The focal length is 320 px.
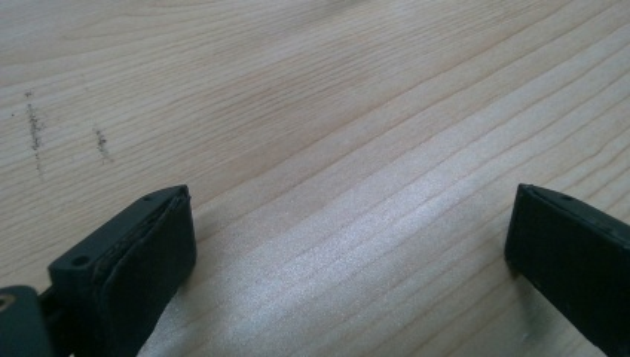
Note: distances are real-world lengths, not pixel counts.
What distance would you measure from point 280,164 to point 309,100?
3.0cm

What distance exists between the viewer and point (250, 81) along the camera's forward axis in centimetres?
13.0

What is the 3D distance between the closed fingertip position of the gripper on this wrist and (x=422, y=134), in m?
0.04

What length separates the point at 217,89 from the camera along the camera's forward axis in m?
0.13

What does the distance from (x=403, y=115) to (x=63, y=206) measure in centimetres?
12.4

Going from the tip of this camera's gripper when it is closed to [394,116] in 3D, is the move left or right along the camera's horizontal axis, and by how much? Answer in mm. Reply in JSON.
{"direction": "right", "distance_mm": 20}

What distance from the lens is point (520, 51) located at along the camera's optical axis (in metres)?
0.14

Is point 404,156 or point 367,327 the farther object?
point 404,156

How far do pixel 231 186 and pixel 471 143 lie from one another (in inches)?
3.44

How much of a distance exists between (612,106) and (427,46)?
0.07 metres

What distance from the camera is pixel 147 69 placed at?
13.3 centimetres

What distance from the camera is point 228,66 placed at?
134 millimetres

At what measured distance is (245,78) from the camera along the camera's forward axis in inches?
5.16

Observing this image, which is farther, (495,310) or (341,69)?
(341,69)

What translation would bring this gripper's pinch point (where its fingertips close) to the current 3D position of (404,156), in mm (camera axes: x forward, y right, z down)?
(1, 22, -15)

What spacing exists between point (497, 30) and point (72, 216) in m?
0.18

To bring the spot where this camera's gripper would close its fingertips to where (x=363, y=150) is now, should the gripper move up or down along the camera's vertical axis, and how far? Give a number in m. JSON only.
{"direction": "up", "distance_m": 0.017}

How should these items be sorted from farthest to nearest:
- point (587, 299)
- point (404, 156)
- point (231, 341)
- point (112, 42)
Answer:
1. point (112, 42)
2. point (404, 156)
3. point (231, 341)
4. point (587, 299)

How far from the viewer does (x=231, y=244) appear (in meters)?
0.10

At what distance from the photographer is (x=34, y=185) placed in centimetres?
11.1

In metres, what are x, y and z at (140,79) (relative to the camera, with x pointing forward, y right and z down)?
(0.131, -0.071, -0.041)

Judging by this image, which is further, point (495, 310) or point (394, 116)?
point (394, 116)

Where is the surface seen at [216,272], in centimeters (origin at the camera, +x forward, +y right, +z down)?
(9.8, -3.0, 2.9)

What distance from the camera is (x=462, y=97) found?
0.413 feet

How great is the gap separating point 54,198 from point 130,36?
7.7 cm

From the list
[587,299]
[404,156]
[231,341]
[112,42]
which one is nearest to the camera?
[587,299]

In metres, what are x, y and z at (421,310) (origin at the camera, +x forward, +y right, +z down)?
(0.093, 0.031, 0.038)
